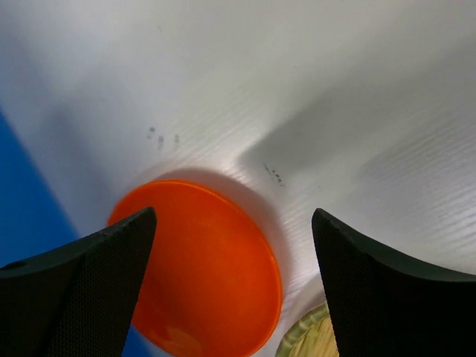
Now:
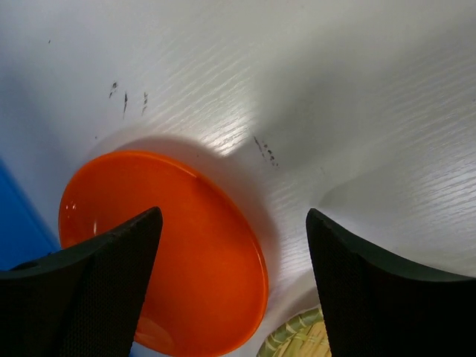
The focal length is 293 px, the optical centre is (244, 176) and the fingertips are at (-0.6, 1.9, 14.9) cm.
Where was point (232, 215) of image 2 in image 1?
[249, 228]
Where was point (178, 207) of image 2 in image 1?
[203, 224]
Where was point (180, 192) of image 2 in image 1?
[205, 210]
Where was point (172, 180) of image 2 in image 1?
[199, 201]
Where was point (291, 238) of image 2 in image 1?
[301, 247]
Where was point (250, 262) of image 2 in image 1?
[265, 270]
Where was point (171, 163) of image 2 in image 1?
[197, 187]
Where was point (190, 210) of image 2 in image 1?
[212, 225]
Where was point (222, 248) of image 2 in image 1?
[242, 258]
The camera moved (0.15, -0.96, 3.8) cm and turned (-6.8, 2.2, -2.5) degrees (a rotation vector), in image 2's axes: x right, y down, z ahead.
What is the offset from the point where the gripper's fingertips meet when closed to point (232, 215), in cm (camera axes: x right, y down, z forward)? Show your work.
Same point in image 1: (249, 228)
Lens distortion: small
Without the rotation = (249, 228) rotated by (6.8, -2.2, 2.5) degrees = (236, 193)
Disparity in y = 193 − 215 = -22 px
Pixels from centre = 193 − 176 = 17 px
Depth = (focal length × move down − pixels from centre × move ahead) / disparity = (293 × (-0.96) − 17 × 3.8) / (-22) = (-281.28 − 64.6) / (-22) = -345.88 / (-22) = 15.7 cm
Right of the camera = (x − centre x) × depth / focal length = (232 − 244) × 15.7 / 293 = -0.6 cm
Down from the camera = (y − centre y) × depth / focal length = (215 − 176) × 15.7 / 293 = 2.1 cm
Offset = (right, down, depth) − fingertips = (-0.6, 2.1, 15.7) − (-0.6, 1.9, 14.9) = (0.0, 0.2, 0.8) cm
Would the fingertips close on that exact spot? yes
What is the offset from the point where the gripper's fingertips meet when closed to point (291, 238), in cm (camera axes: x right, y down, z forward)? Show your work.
Same point in image 1: (301, 247)
Lens distortion: small
Without the rotation = (301, 247) rotated by (6.8, -2.2, 2.5) degrees = (286, 213)
Disparity in y = 213 − 238 = -25 px
Pixels from centre = 213 − 176 = 37 px
Depth = (focal length × move down − pixels from centre × move ahead) / disparity = (293 × (-0.96) − 37 × 3.8) / (-25) = (-281.28 − 140.6) / (-25) = -421.88 / (-25) = 16.9 cm
Right of the camera = (x − centre x) × depth / focal length = (291 − 244) × 16.9 / 293 = 2.7 cm
Down from the camera = (y − centre y) × depth / focal length = (238 − 176) × 16.9 / 293 = 3.6 cm
Offset = (right, down, depth) − fingertips = (2.7, 3.6, 16.9) − (-0.6, 1.9, 14.9) = (3.3, 1.7, 2.0) cm
Would the fingertips close on that exact spot? no
